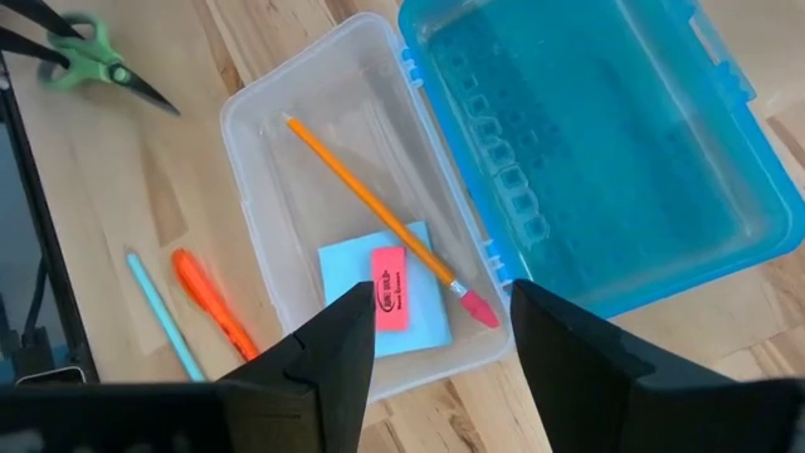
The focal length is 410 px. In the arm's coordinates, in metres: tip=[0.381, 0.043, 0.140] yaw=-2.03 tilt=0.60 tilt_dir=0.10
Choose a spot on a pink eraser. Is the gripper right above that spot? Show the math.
Pink eraser: pixel (386, 288)
Spot straight below the gripper: (509, 291)
Error right in the picture ≈ -0.072 m
Error up in the picture ≈ 0.002 m
Picture right, in the arm's axes = (cos(yaw), sin(yaw)) = (cos(-2.03), sin(-2.03)) = (-0.443, -0.896)
Picture up, in the arm's axes = (-sin(yaw), cos(yaw)) = (0.896, -0.443)
Move = error right × picture right + error up × picture up = -0.072 × (-0.443, -0.896) + 0.002 × (0.896, -0.443) = (0.034, 0.064) m
Goal = tip + move = (0.381, 0.043) + (0.034, 0.064) = (0.415, 0.107) m
Distance to move = √(0.034² + 0.064²) = 0.072 m
Lined up (within 0.02 m)? 0.072 ≥ 0.02, so no
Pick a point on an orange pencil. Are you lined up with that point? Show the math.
Orange pencil: pixel (365, 200)
Spot straight below the gripper: (509, 291)
Error right in the picture ≈ -0.091 m
Error up in the picture ≈ 0.059 m
Picture right, in the arm's axes = (cos(yaw), sin(yaw)) = (cos(-2.03), sin(-2.03)) = (-0.443, -0.896)
Picture up, in the arm's axes = (-sin(yaw), cos(yaw)) = (0.896, -0.443)
Move = error right × picture right + error up × picture up = -0.091 × (-0.443, -0.896) + 0.059 × (0.896, -0.443) = (0.093, 0.055) m
Goal = tip + move = (0.381, 0.043) + (0.093, 0.055) = (0.474, 0.098) m
Distance to move = √(0.093² + 0.055²) = 0.108 m
Lined up (within 0.02 m)? 0.108 ≥ 0.02, so no
